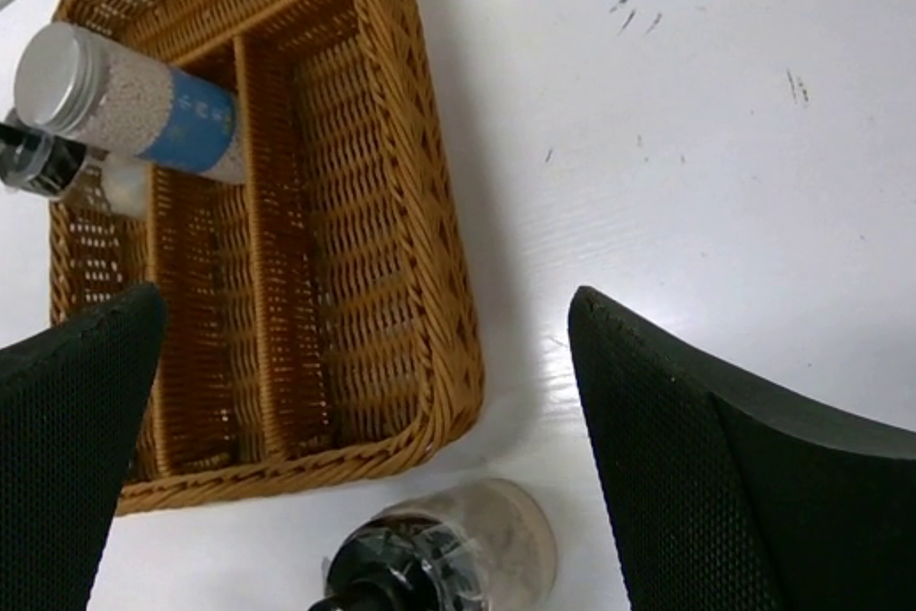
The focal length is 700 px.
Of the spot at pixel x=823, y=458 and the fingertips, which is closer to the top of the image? The fingertips are nearer the top of the image than the spot at pixel x=823, y=458.
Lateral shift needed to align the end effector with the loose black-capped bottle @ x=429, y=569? Compared with the fingertips, the loose black-capped bottle @ x=429, y=569 sits off to the side by 0.8 in right.
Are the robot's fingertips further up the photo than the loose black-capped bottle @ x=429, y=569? Yes.
